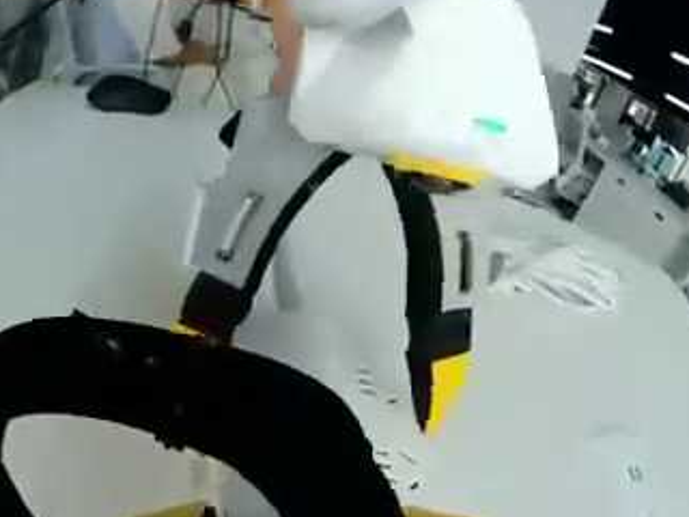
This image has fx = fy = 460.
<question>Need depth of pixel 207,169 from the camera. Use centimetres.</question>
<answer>Estimated at 40.1 centimetres.</answer>
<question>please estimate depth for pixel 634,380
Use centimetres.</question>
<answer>Pixel 634,380 sits about 36.0 centimetres away.</answer>
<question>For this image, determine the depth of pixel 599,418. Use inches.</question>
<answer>Roughly 11.4 inches from the viewpoint.</answer>
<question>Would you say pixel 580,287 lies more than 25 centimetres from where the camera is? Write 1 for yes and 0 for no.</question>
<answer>1</answer>
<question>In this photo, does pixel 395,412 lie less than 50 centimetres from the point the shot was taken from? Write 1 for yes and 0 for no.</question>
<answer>1</answer>
